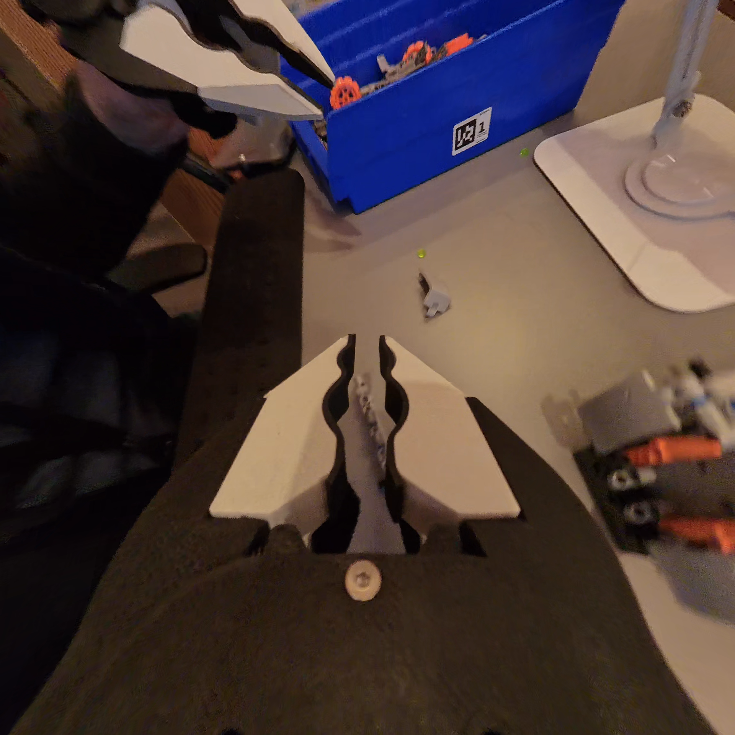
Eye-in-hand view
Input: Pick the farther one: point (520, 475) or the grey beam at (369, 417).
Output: That would be the grey beam at (369, 417).
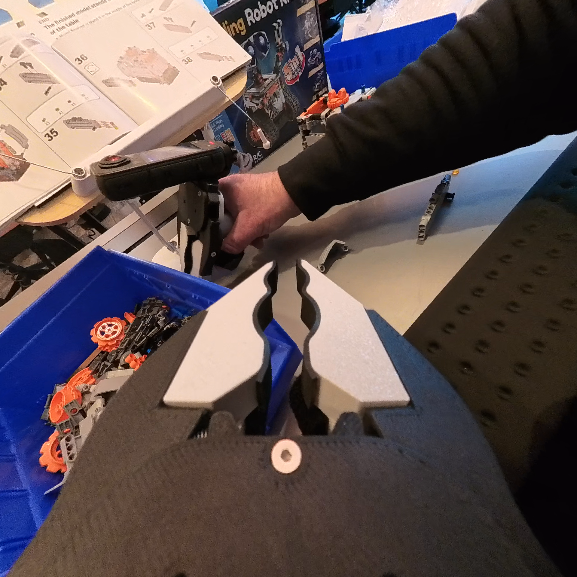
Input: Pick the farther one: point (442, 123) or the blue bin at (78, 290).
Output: That would be the blue bin at (78, 290).
